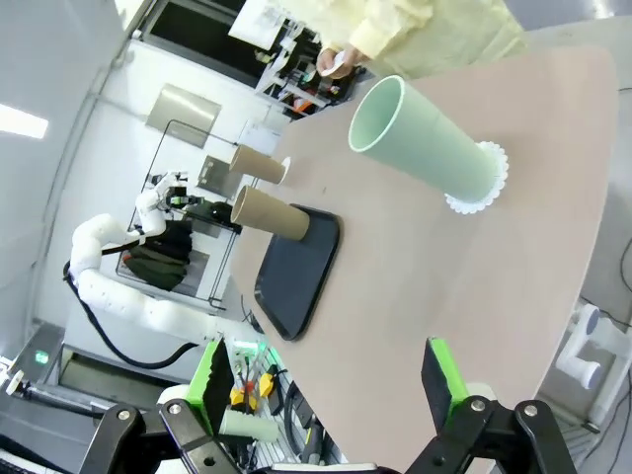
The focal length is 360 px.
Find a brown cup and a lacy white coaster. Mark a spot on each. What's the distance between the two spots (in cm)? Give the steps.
Brown cup: at (260, 211), depth ≈ 72.3 cm
Lacy white coaster: at (464, 207), depth ≈ 40.5 cm
Offset across the image ≈ 29.5 cm
Depth offset = 72.3 - 40.5 = 31.8 cm
Straight-line distance = sqrt(offset across the image^2 + depth offset^2) = sqrt(29.5^2 + 31.8^2) = 43.4 cm
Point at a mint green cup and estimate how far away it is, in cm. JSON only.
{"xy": [398, 128], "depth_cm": 30.1}
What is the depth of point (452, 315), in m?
0.373
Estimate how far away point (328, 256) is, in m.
0.637
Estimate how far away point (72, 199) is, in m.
3.792
